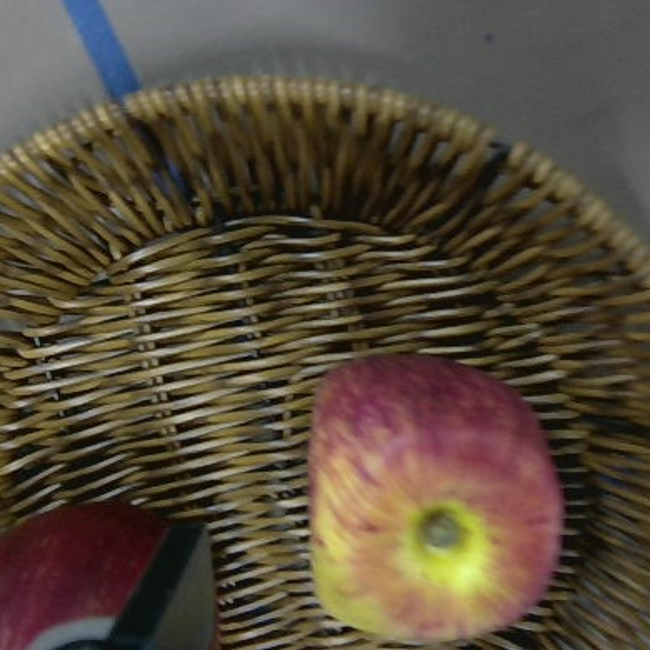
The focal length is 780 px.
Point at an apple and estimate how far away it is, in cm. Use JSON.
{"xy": [437, 509], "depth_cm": 17.7}
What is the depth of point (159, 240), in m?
0.231
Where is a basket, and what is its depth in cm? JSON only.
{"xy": [115, 319], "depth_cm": 23.8}
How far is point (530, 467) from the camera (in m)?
0.179
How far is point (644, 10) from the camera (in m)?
0.214
